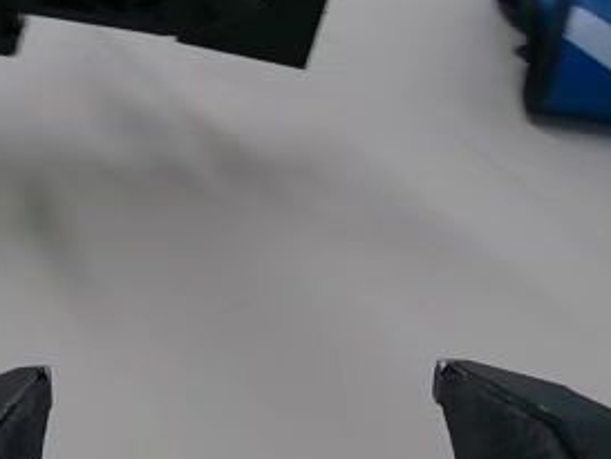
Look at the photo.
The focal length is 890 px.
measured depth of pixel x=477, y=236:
31 cm
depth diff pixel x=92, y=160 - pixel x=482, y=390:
22 cm
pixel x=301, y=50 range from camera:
28 cm
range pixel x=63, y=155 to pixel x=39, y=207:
3 cm
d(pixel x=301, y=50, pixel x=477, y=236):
9 cm
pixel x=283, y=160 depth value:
33 cm
